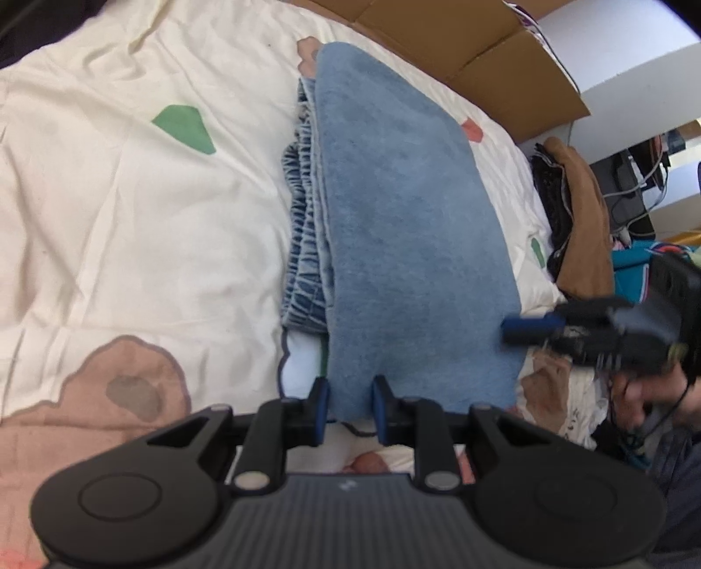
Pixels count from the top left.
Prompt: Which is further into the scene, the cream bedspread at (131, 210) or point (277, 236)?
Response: point (277, 236)

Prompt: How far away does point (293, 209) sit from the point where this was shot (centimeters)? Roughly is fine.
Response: ~21 centimeters

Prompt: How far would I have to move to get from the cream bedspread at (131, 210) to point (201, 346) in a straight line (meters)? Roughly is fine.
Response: ~0.09 meters

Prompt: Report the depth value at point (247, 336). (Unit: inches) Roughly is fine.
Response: ~7 inches

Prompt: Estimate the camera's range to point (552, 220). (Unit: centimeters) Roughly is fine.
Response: ~50 centimeters

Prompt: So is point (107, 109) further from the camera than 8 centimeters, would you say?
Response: yes

